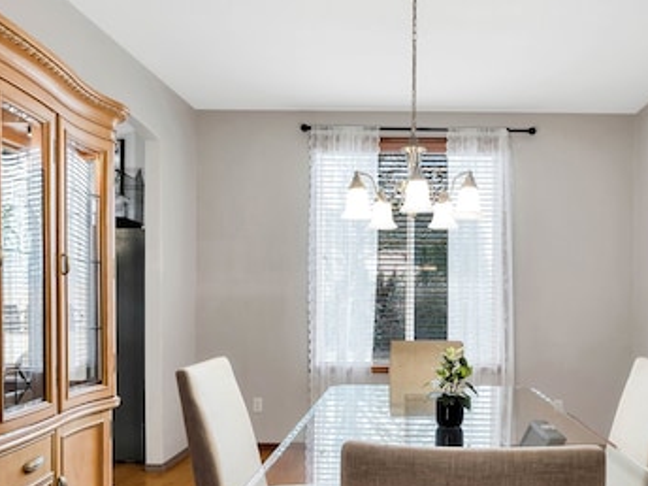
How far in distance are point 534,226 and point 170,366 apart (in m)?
2.74

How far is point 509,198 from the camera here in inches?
174

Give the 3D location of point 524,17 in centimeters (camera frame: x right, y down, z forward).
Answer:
(98, -109, 299)

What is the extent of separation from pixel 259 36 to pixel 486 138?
1901 millimetres

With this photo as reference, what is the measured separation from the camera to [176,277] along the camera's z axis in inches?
174

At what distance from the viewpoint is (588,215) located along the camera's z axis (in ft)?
14.6

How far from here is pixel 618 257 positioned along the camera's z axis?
14.5 feet

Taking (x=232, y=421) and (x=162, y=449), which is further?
(x=162, y=449)

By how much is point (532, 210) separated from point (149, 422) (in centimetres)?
304

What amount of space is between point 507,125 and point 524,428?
2.93 m

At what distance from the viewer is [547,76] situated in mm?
3756

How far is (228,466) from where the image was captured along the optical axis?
2.04m

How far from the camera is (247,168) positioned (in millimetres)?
4815

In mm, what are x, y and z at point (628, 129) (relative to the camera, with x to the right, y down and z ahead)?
(2288, -863, 4473)

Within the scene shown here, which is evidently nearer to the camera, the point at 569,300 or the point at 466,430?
the point at 466,430

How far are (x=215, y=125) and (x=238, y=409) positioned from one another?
2.99 meters

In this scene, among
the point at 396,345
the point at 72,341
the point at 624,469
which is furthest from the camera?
the point at 396,345

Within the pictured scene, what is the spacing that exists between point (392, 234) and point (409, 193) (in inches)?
88.4

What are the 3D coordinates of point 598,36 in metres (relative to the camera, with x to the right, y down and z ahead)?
(1.43, -1.08, 3.16)

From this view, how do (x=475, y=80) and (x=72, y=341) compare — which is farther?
(x=475, y=80)

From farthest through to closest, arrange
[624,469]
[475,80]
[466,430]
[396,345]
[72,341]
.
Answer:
[475,80] → [396,345] → [72,341] → [466,430] → [624,469]

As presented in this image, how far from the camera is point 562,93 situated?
13.3 feet

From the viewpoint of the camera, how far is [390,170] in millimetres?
4674
